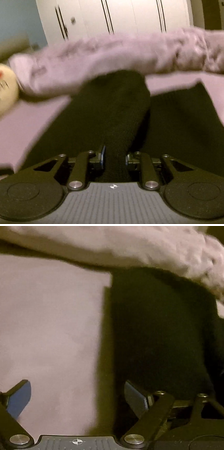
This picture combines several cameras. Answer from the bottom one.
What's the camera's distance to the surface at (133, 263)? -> 49.1 cm
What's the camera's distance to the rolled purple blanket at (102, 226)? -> 43.7 cm
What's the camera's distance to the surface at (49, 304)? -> 31.3 cm
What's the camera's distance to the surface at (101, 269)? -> 46.8 cm
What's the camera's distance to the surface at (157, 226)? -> 73.9 cm
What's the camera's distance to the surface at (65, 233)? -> 39.3 cm
